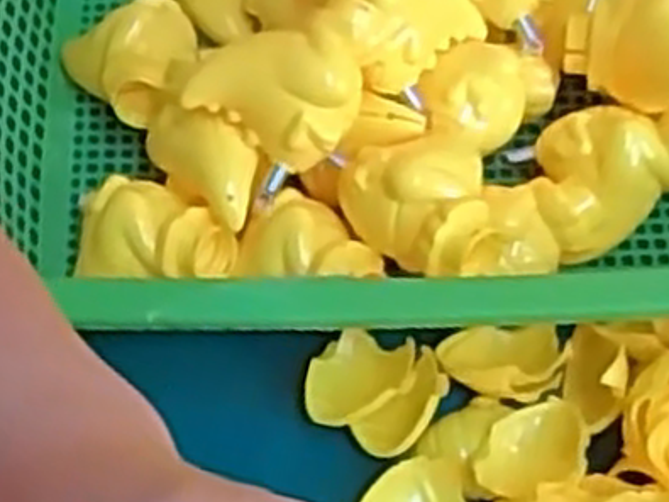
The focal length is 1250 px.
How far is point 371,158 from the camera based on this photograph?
465 mm

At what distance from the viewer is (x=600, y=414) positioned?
46.8cm

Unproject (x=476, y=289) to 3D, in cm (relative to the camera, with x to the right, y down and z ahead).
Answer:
(4.7, 1.3, 41.6)

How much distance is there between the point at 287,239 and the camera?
1.581ft

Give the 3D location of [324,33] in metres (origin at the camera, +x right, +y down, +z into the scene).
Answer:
(-0.004, -0.080, 0.462)

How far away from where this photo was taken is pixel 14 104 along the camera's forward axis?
51.4 centimetres

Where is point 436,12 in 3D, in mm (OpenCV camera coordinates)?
(40, -95, 506)

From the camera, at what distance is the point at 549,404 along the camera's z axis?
46.9 cm

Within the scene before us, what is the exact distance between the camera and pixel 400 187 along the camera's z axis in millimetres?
449

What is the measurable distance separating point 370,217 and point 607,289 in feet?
0.296

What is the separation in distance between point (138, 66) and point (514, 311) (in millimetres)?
187

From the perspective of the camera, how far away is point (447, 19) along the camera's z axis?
1.679ft

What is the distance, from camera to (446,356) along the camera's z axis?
1.599 ft

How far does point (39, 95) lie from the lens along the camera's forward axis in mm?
537

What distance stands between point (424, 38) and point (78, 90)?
0.157 meters

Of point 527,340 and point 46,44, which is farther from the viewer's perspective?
point 46,44

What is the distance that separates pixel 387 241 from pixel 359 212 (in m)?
0.015

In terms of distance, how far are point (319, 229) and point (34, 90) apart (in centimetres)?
14.7
